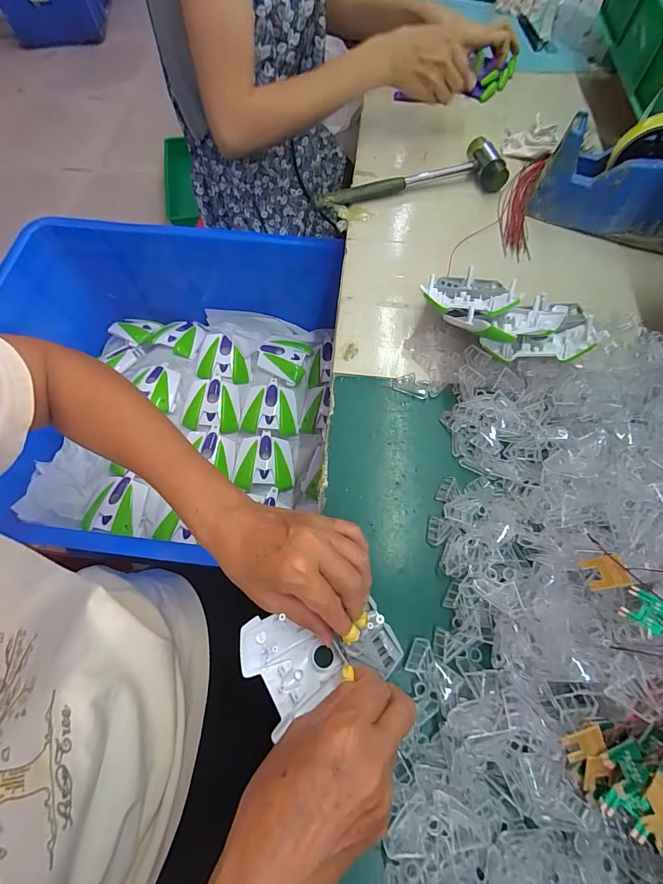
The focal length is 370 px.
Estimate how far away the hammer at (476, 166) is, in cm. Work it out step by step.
Edges: (320, 198), (507, 181)
Actual size parallel to the image plane ≈ 26.2 cm
Apparent size = √((507 - 320)² + (198 - 181)²) = 188 px
Distance = focal length × actual size / apparent size = 370 × 26.2 / 188 = 51.6 cm
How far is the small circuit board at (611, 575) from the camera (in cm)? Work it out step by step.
Edges: (588, 581), (636, 581)
Actual size parallel to the image plane ≈ 3.5 cm
Apparent size = 636 - 588 = 48 px
Distance = focal length × actual size / apparent size = 370 × 3.5 / 48 = 27.0 cm
